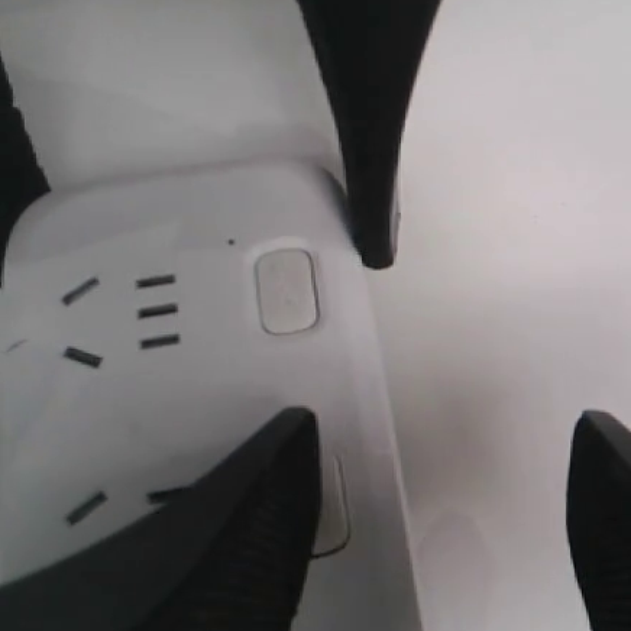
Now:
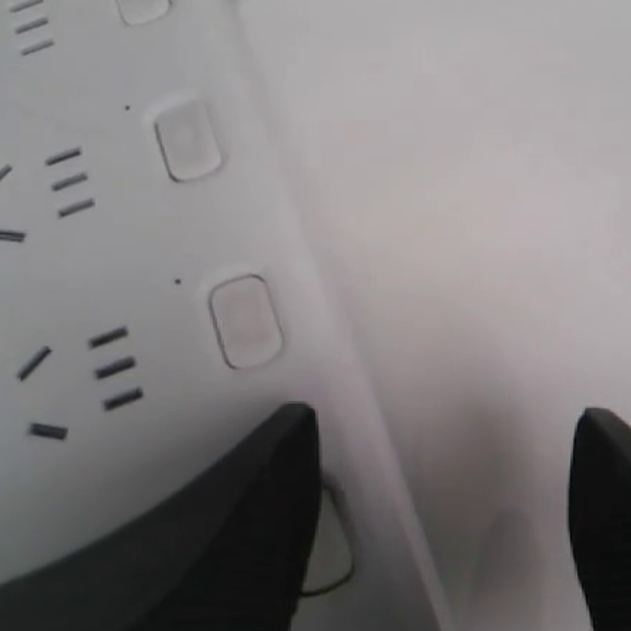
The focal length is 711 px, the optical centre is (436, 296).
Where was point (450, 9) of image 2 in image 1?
hidden
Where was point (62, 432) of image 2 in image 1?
out of view
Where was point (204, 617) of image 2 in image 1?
on the gripper
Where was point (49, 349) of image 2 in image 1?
out of view
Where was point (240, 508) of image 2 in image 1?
on the gripper
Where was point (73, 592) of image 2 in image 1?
on the gripper
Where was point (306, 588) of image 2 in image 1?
on the gripper
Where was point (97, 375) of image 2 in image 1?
out of view
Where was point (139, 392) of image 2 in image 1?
out of view
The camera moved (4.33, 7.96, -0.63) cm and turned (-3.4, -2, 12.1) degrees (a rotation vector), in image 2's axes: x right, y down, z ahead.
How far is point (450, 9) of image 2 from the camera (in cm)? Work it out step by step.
Match in image 1: hidden, so can't triangulate
Estimated depth ~ 16.9 cm
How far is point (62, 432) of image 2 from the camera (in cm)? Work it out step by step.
Match in image 1: out of view, so can't triangulate
Estimated depth ~ 12.3 cm
